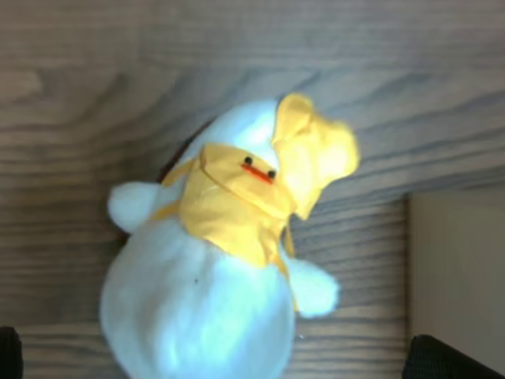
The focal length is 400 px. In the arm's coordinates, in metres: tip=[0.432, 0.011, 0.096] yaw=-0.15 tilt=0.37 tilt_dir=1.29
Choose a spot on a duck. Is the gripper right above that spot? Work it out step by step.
Duck: pixel (210, 290)
Spot straight below the gripper: (208, 302)
Error right in the picture ≈ 0.000 m
Error up in the picture ≈ 0.004 m
Picture right, in the arm's axes = (cos(yaw), sin(yaw)) = (cos(-0.15), sin(-0.15)) = (0.989, -0.149)
Picture up, in the arm's axes = (-sin(yaw), cos(yaw)) = (0.149, 0.989)
Move = error right × picture right + error up × picture up = 0.000 × (0.989, -0.149) + 0.004 × (0.149, 0.989) = (0.001, 0.004) m
Target = tip + move = (0.432, 0.011) + (0.001, 0.004) = (0.433, 0.015) m
Distance to move = √(0.001² + 0.004²) = 0.004 m
Lined up (within 0.02 m)? 0.004 < 0.02, so yes
